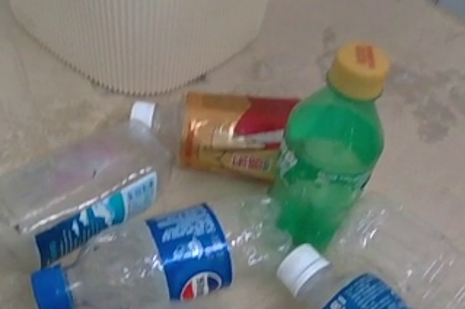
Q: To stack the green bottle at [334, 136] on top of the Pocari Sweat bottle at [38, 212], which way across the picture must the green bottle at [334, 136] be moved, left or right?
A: Left.
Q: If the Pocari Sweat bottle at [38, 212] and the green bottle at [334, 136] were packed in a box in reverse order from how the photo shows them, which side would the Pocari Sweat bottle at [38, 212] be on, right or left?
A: Right.
